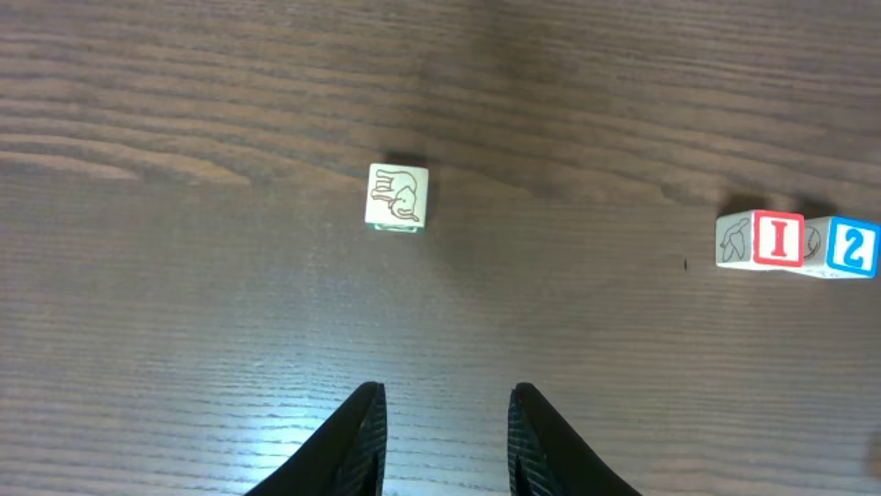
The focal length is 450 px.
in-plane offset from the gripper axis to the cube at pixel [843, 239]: 0.22 m right / 0.03 m down
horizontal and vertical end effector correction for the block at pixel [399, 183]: 0.02 m left / 0.00 m up
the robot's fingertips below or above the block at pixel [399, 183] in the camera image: below
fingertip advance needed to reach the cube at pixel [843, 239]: 0.15 m
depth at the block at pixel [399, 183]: 0.23 m
